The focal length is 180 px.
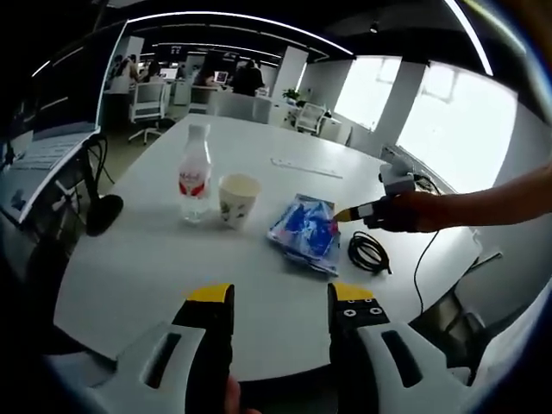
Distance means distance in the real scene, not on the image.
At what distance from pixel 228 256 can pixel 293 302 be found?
12.2cm

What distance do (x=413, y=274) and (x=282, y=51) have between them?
21.284ft

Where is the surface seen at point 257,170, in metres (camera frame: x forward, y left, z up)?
(0.532, 0.071, 0.105)

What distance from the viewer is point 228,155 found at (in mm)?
560

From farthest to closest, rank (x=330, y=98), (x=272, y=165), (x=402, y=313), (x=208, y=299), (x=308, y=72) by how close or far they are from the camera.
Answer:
(x=308, y=72), (x=330, y=98), (x=272, y=165), (x=402, y=313), (x=208, y=299)

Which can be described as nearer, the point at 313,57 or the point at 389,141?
the point at 389,141

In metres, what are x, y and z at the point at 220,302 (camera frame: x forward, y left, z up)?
(0.084, 0.033, -0.052)

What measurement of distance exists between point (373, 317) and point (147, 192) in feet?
1.398

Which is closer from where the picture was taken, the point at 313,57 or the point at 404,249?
the point at 404,249

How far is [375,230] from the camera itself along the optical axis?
1.513ft

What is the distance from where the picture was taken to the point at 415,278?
0.343 meters

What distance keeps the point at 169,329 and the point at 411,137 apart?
3221 mm

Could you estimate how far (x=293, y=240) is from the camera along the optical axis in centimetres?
31.5

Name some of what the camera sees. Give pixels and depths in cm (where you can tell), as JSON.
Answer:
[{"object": "white paper cup", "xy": [237, 199], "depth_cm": 28.0}, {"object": "coiled black cable", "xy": [370, 252]}, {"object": "clear water bottle", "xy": [195, 177]}, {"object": "long white strip", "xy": [306, 168], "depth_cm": 65.1}, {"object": "white round table", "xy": [155, 267], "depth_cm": 20.9}]

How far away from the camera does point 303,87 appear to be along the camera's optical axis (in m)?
5.360

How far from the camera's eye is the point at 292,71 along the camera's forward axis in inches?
180.17

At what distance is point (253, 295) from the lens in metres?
0.233

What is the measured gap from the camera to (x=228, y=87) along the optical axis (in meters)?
2.718
